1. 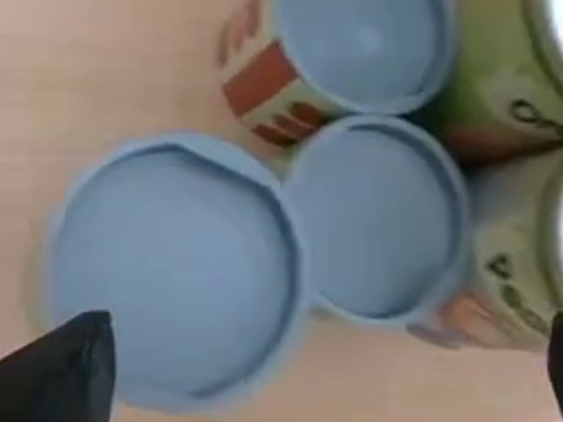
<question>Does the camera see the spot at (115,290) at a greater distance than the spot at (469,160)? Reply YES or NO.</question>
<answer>NO</answer>
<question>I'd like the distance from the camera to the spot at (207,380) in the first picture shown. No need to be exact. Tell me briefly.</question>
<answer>The spot at (207,380) in the first picture shown sits about 18 cm away.</answer>
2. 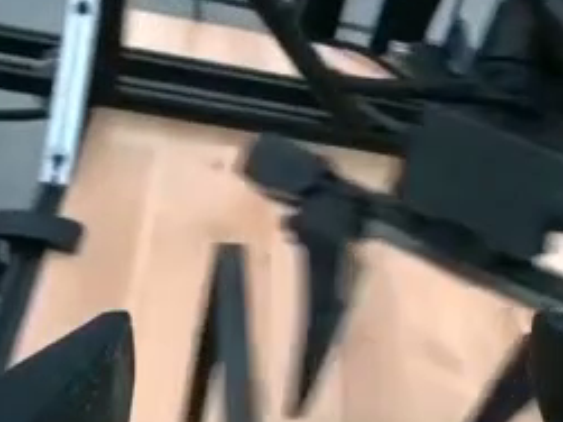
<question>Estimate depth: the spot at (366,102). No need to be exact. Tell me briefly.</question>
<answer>68 cm, roughly.</answer>
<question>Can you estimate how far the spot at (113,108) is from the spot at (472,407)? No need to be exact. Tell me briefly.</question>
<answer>I'd say 37 cm.</answer>
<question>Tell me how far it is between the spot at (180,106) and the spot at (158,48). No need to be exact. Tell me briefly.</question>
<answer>That's roughly 10 cm.</answer>
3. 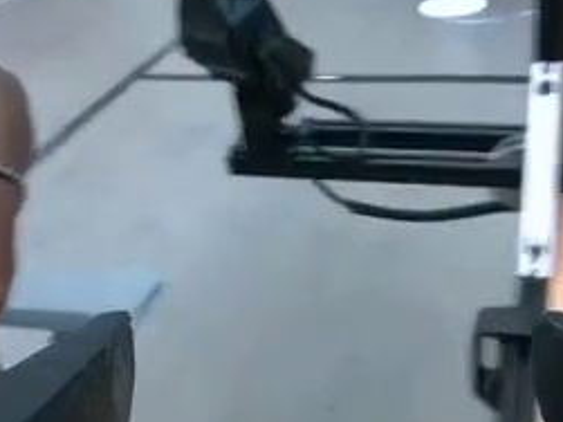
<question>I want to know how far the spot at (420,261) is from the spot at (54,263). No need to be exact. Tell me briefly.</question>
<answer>101 cm</answer>
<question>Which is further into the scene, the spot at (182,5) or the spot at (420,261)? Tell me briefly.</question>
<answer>Probably the spot at (420,261).</answer>
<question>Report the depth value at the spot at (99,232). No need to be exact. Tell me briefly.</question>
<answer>Somewhere near 215 cm.</answer>
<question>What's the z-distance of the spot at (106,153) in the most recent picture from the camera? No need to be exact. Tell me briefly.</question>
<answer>Maybe 257 cm.</answer>
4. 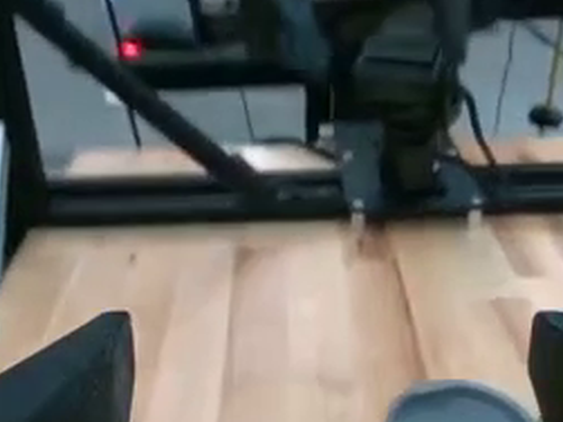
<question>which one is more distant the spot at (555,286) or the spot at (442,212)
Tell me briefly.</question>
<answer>The spot at (442,212), by depth.</answer>
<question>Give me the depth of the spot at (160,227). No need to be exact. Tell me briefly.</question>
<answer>The camera is 68 cm from the spot at (160,227).</answer>
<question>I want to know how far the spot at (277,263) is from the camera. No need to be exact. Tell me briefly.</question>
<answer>Roughly 62 cm.</answer>
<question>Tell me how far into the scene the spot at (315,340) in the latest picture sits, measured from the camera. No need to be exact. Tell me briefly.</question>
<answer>Roughly 53 cm.</answer>
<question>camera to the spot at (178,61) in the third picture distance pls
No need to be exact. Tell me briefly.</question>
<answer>322 cm, roughly.</answer>
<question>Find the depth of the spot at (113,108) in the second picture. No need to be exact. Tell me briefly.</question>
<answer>61 cm from the camera.</answer>
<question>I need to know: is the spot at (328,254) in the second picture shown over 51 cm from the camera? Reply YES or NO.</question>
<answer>NO</answer>
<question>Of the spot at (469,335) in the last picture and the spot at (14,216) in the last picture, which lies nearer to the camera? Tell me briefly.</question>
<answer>Pretty sure it's the spot at (469,335) in the last picture.</answer>
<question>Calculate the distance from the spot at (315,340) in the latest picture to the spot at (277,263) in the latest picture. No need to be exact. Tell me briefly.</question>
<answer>About 11 cm.</answer>
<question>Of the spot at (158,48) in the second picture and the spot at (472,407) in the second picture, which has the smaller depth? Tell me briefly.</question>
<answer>The spot at (472,407) in the second picture sits closer.</answer>
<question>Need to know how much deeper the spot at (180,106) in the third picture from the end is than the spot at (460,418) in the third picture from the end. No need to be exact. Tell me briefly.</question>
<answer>17 cm more distance.</answer>
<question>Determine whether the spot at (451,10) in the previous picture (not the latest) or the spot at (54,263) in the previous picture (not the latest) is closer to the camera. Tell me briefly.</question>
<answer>The nearer one is the spot at (54,263) in the previous picture (not the latest).</answer>
